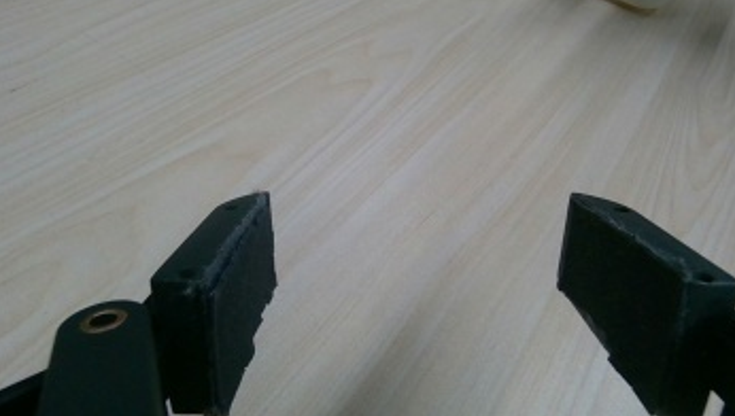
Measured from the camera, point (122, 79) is 22 cm away.
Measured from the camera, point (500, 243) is 19 cm away.
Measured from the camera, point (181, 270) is 7 cm away.
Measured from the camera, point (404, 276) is 18 cm away.
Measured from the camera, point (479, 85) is 26 cm away.
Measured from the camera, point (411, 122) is 23 cm away.
